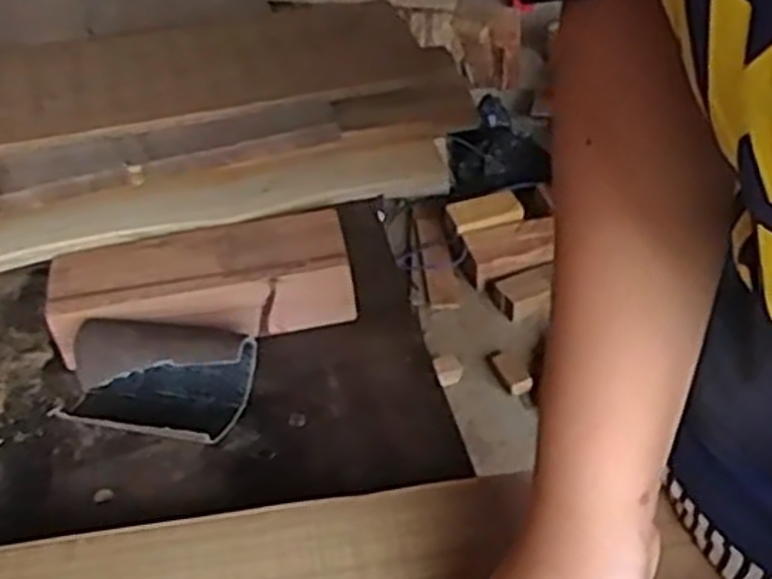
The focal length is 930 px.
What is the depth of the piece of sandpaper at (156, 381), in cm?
51.7
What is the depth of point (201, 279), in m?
0.548
